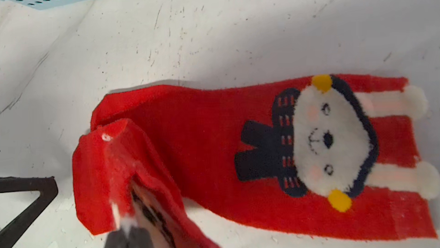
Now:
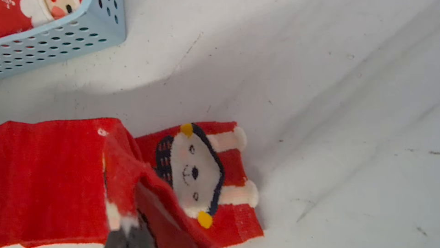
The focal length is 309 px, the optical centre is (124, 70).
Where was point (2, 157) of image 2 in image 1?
moved
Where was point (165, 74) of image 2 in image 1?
[317, 3]
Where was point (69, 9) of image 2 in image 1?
out of view
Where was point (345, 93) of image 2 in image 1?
out of view
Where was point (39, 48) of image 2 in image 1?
out of view
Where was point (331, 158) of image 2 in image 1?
out of view
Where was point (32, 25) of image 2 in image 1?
out of view
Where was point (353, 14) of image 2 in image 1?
out of view
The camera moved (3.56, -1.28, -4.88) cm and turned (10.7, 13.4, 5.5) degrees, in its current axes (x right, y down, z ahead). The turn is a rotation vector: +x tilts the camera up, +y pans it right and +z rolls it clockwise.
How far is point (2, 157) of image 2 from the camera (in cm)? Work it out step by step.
Same point in image 1: it moved, so can't triangulate
Depth ~ 22.2 cm
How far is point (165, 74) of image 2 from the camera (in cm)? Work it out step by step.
Same point in image 1: (317, 3)
Lens distortion: small, but non-square pixels can throw off triangulation
Depth ~ 27.8 cm
